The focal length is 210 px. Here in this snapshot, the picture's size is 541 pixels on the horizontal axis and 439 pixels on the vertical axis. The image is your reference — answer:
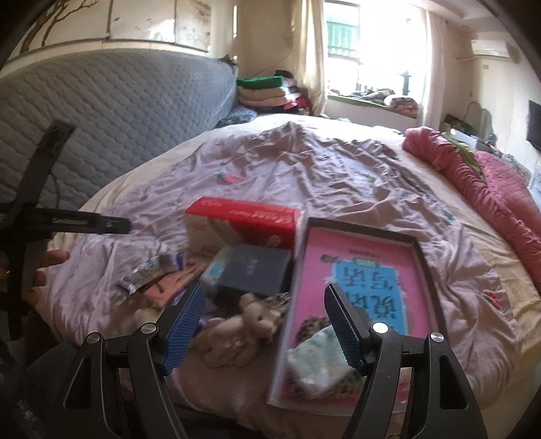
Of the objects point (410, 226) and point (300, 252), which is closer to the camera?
point (300, 252)

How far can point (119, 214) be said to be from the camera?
41.0 centimetres

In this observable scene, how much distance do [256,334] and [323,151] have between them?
0.758 meters

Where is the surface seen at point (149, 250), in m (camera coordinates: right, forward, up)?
(-0.209, 0.329, -0.035)

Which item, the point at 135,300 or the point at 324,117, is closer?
the point at 135,300

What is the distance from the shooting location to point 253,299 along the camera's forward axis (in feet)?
0.707

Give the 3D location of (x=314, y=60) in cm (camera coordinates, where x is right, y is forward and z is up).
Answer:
(58.9, 187.9, 210.5)

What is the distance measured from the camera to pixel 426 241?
0.362 meters

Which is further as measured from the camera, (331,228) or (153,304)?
(331,228)

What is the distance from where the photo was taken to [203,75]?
106.1 centimetres

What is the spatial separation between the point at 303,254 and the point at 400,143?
1342 millimetres

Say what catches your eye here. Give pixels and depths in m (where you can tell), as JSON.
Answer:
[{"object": "green-printed soft pack", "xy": [318, 365], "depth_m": 0.159}, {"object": "beige stuffed animal", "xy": [243, 328], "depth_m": 0.198}, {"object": "rolled red quilt", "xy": [473, 182]}, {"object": "pink framed board", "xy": [358, 270], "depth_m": 0.304}]

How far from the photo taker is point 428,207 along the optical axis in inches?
18.13

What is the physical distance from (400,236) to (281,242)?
243 millimetres

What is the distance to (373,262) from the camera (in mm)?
318

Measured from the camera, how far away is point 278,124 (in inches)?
48.88

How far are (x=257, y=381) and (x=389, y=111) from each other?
3.272 meters

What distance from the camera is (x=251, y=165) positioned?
634 millimetres
